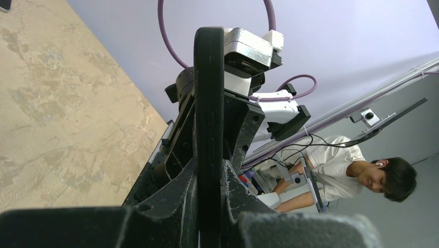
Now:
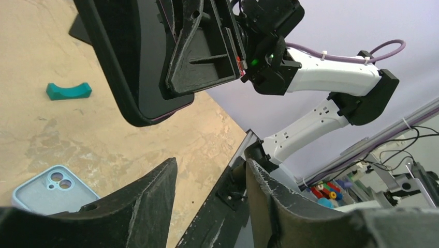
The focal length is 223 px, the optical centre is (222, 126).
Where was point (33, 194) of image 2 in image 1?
out of view
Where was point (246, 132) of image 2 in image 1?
[167, 122]
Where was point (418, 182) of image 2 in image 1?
[308, 180]
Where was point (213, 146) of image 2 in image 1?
[132, 140]
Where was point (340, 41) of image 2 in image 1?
hidden
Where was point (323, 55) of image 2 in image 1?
moved
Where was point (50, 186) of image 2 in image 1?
out of view
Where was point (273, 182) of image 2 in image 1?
on the gripper
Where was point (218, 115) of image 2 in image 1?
[138, 104]
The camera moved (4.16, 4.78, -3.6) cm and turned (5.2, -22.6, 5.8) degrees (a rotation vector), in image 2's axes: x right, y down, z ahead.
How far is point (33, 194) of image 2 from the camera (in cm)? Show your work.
In image 1: out of view, so can't triangulate
Depth by eye ≈ 31.6 cm
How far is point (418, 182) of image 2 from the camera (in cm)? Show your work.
In image 1: (308, 180)
Lens distortion: small
Without the rotation = (308, 180) rotated by (-5.2, 22.6, -5.8) degrees = (449, 205)
Disparity in x = 449 − 418 = 31 px
Pixels from centre = 449 − 222 = 227 px
Depth = (focal length × move right − pixels from centre × move ahead) / disparity = (223 × 4.16 − 227 × (-3.6)) / 31 = (927.68 − (-817.2)) / 31 = 1744.88 / 31 = 56.3 cm
